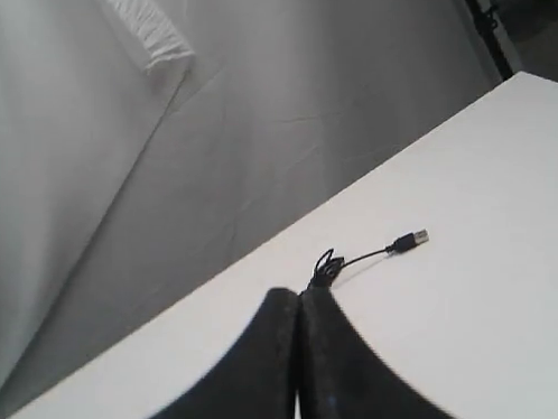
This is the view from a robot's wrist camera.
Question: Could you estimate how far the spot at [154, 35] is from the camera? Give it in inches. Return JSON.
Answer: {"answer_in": 39.3}

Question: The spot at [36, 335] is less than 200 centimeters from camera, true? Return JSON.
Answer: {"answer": true}

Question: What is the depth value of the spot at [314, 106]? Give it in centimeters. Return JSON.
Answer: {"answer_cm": 111.3}

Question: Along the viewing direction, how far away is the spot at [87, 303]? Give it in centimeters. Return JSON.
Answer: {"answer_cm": 119.4}

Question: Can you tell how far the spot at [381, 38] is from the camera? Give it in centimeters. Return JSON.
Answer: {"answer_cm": 107.3}

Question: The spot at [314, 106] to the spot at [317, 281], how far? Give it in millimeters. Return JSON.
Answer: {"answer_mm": 637}

